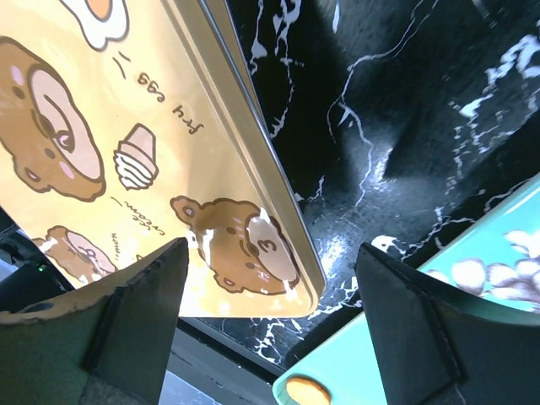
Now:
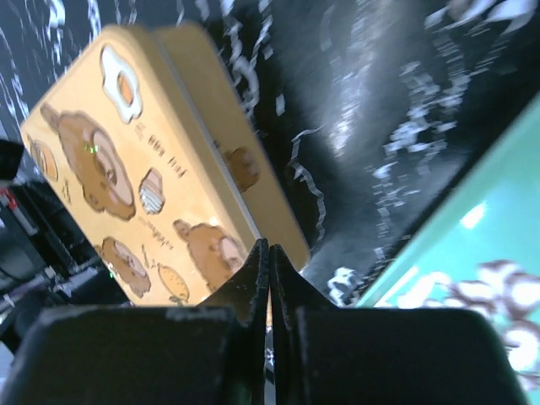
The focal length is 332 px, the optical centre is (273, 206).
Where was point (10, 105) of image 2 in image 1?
out of view
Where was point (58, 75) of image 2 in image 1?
out of view
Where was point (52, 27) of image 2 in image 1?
out of view
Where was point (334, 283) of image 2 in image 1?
hidden
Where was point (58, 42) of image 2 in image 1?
out of view
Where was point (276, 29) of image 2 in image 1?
out of view
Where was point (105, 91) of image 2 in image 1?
out of view
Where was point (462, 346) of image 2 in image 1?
on the gripper
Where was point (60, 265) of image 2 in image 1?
out of view
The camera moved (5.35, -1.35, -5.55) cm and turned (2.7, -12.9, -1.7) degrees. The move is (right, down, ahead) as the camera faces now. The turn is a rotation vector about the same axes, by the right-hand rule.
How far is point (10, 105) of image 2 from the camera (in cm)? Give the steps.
In image 1: out of view, so can't triangulate
Depth by eye ≈ 42.7 cm
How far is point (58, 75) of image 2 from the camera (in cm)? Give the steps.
In image 1: out of view, so can't triangulate
Depth by eye ≈ 31.5 cm
